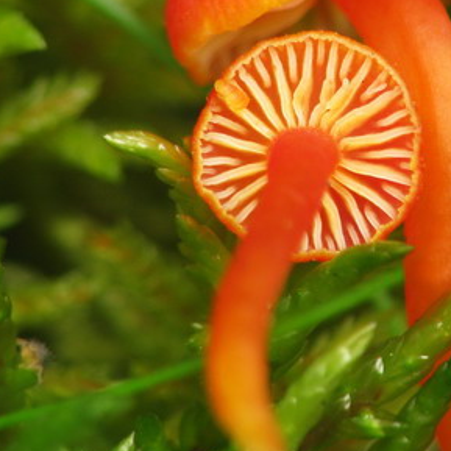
> Estimate the mushroom stem seen at <262, 291>'s real width, not how big it looks in the image.
0.2 centimetres
> Could you estimate how far the mushroom stem seen at <262, 291> is from the camera?
6.2 centimetres
> What's the actual width across the orange mushroom seen at <292, 194>?
0.9 centimetres
> Depth of the orange mushroom seen at <292, 194> from the viewer?
6.5 centimetres
